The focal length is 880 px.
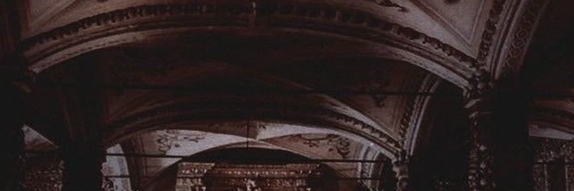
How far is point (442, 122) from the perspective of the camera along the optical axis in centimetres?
1262

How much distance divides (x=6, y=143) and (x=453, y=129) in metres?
7.17

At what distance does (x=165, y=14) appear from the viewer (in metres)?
8.82

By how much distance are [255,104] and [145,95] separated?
166 centimetres

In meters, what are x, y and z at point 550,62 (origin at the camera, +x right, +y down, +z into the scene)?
(2.49, -0.31, 8.39)

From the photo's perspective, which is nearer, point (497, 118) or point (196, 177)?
point (497, 118)

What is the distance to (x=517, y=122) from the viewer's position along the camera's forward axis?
27.8 ft

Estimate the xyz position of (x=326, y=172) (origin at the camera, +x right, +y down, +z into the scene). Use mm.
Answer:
(816, 1604, 18399)

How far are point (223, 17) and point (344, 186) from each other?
32.9 feet

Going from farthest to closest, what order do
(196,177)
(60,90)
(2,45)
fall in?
1. (196,177)
2. (60,90)
3. (2,45)

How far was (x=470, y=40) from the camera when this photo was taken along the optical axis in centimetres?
871

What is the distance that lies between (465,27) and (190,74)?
14.2 feet

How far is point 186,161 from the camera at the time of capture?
17808 mm

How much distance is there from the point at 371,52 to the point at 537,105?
377 centimetres

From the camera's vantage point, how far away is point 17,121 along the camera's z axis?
830cm

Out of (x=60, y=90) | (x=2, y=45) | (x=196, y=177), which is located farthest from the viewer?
(x=196, y=177)

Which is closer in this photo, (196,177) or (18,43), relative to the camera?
(18,43)

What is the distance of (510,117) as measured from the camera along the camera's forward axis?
842 cm

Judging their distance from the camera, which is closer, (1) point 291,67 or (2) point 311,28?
(2) point 311,28

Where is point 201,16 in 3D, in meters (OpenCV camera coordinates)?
(-0.86, -0.79, 8.88)

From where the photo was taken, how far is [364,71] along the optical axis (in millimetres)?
11746

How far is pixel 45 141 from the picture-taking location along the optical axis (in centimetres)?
1508

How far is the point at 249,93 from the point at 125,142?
432 centimetres
